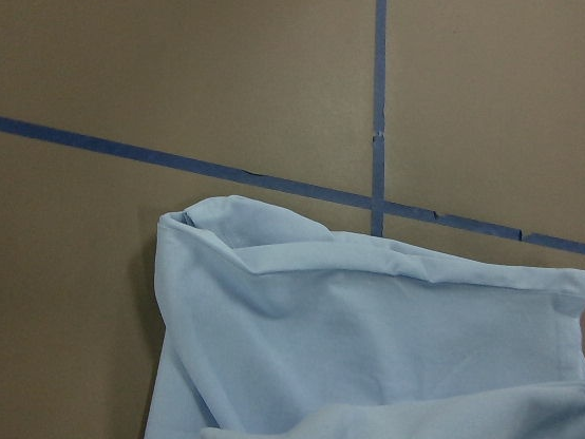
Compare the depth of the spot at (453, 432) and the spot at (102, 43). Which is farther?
spot at (102, 43)
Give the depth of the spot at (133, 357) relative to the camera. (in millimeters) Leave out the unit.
286
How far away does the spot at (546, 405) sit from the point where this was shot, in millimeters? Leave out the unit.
263
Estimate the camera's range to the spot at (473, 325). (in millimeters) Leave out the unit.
357
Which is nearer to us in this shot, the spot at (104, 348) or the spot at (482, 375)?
spot at (104, 348)
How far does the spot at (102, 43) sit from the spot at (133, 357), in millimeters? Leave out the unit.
219
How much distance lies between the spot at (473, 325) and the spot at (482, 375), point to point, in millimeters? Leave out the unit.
35
